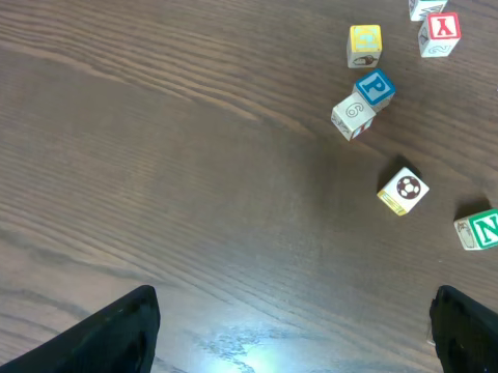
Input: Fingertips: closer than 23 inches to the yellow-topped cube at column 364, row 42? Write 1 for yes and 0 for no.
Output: 1
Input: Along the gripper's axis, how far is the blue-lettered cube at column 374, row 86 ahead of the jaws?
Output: ~26.4 centimetres
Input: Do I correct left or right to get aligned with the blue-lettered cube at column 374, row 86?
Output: right
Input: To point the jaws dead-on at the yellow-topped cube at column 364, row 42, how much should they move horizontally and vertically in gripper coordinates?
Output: 7.3 centimetres to the right / 5.4 centimetres up
